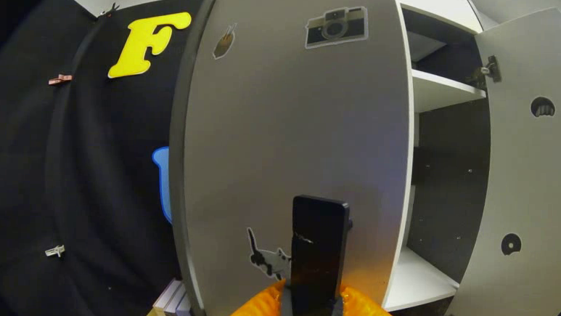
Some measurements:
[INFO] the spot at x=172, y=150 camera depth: 26 centimeters
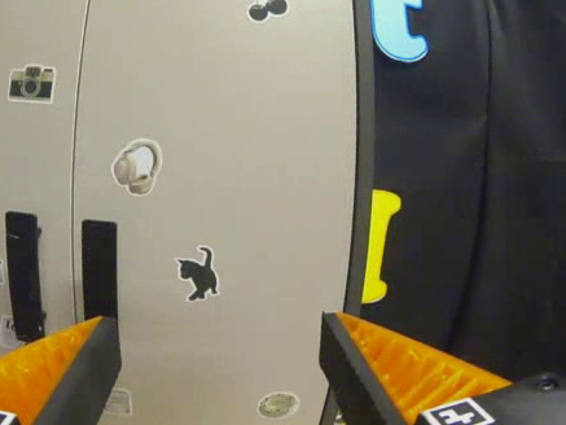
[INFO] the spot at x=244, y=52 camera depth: 31 centimeters
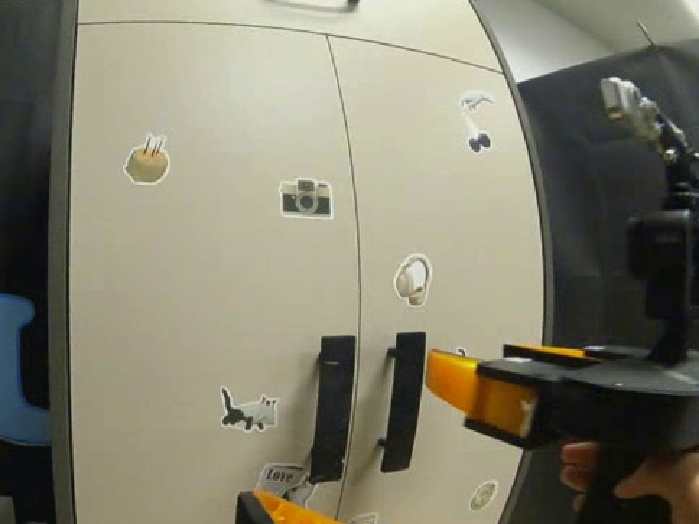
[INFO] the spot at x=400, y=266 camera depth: 44 centimeters
